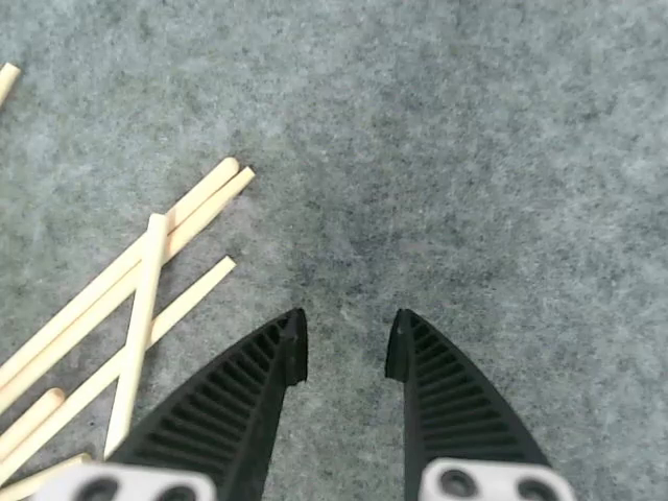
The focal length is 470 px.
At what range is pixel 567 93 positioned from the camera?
13.9 centimetres

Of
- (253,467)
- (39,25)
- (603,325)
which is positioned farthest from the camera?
(39,25)

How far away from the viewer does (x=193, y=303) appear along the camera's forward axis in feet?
0.480

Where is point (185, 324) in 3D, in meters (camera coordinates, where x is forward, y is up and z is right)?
(0.149, -0.025, -0.045)

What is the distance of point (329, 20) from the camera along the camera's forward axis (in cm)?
14.8

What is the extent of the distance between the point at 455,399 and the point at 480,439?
1.2 centimetres

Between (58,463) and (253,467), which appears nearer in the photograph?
(253,467)

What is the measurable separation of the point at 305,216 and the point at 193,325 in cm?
4.9

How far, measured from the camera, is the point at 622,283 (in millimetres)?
135

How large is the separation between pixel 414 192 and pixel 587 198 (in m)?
0.049

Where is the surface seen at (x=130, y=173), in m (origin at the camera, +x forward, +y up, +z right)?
(0.153, 0.023, -0.064)

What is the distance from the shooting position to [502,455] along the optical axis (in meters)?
0.081

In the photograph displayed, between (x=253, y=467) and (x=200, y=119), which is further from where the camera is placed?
(x=200, y=119)

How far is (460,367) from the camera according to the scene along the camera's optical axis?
10.5cm

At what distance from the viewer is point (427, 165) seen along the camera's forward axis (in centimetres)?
14.2

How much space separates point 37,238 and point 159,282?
45 mm

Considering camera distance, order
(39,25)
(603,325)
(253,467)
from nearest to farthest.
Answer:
1. (253,467)
2. (603,325)
3. (39,25)

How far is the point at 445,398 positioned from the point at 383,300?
0.048 metres

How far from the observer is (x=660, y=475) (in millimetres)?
131

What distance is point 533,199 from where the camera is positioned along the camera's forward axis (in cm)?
13.9

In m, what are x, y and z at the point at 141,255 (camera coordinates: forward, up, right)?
(0.147, -0.003, -0.058)
